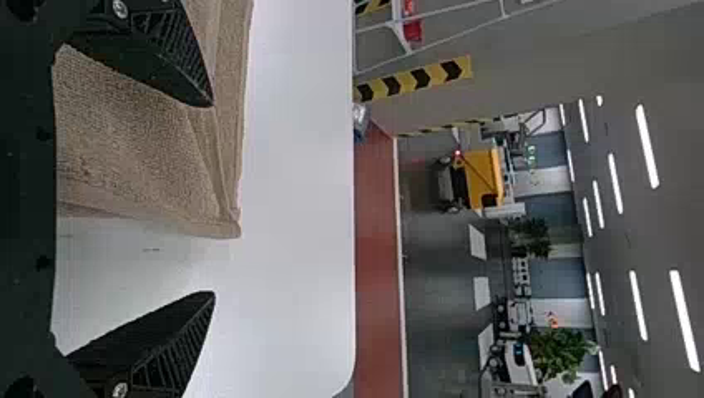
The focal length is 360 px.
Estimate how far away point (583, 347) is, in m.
7.857
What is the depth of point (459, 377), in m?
4.435
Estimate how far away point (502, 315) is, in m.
8.622
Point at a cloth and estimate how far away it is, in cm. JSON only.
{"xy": [150, 158], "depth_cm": 20.5}
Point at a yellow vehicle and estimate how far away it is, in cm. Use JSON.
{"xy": [470, 176], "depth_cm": 449.3}
